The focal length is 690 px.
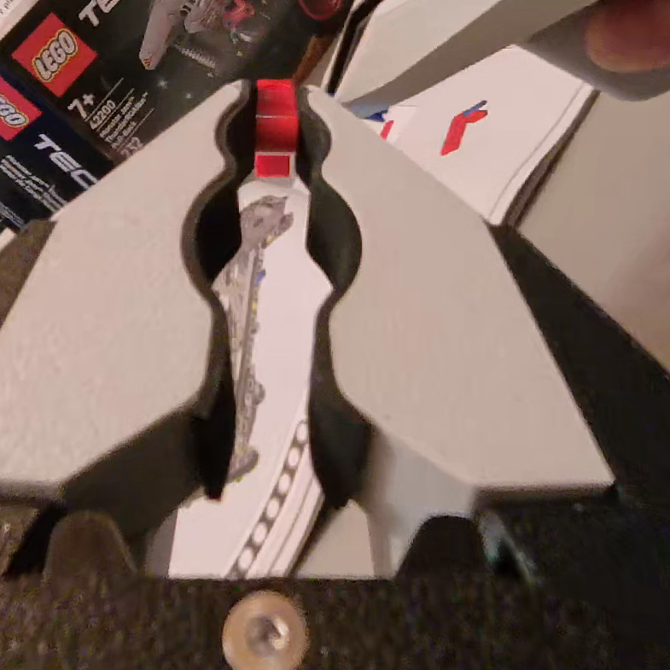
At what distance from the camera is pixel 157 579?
5.8 centimetres

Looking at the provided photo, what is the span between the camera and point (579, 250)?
211mm

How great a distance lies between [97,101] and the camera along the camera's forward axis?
321 millimetres

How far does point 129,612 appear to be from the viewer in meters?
0.057

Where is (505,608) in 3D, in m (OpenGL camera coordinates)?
(0.012, -0.019, -0.060)

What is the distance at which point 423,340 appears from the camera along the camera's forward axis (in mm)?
83

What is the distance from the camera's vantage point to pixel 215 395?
0.246 feet

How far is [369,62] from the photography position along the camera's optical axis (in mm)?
135

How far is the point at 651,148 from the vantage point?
0.214 m

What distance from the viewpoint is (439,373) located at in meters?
0.080
